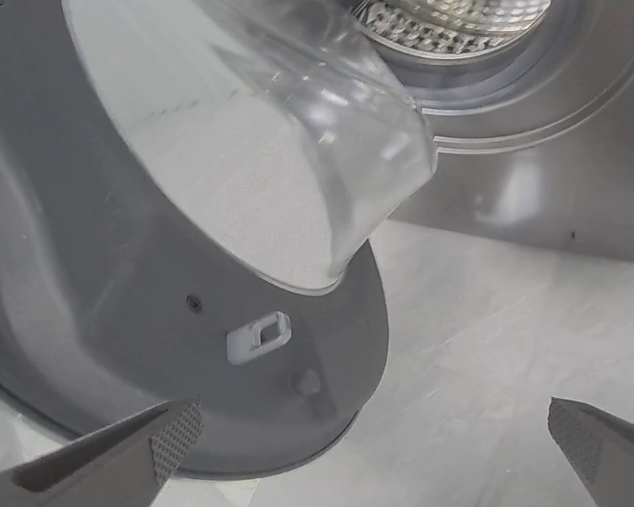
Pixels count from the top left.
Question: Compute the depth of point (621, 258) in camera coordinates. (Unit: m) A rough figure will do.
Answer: 0.43 metres

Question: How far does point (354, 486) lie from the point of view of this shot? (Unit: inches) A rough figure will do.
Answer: 21 inches

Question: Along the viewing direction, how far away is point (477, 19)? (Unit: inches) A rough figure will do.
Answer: 18 inches

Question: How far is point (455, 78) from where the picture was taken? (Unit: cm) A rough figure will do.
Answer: 36 centimetres

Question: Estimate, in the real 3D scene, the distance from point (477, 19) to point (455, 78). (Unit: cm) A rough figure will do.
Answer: 20 centimetres

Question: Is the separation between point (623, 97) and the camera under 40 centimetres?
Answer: yep

